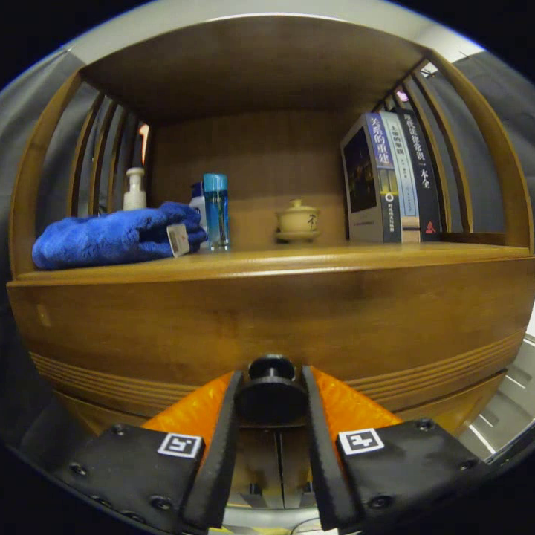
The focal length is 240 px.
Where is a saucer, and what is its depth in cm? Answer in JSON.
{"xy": [290, 236], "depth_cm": 42.4}
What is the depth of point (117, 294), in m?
0.146
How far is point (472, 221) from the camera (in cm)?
23.9
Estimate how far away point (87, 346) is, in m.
0.153
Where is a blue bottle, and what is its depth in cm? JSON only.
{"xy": [214, 179], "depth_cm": 37.3}
